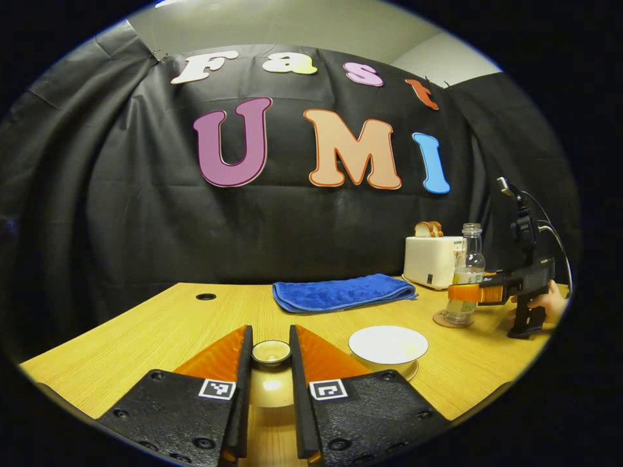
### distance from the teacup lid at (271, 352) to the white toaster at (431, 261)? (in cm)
55.5cm

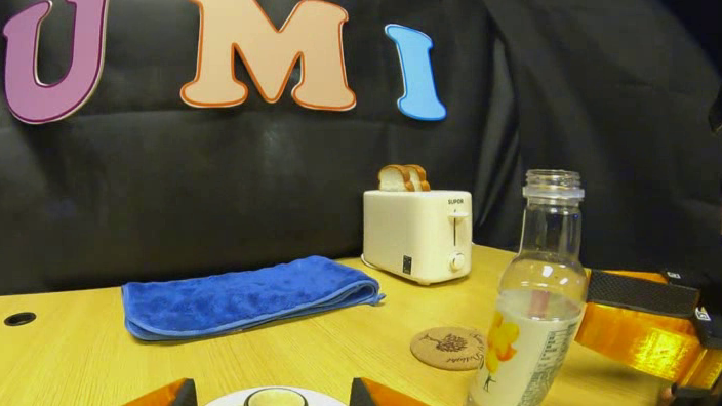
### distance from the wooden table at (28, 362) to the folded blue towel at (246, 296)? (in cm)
28.5cm

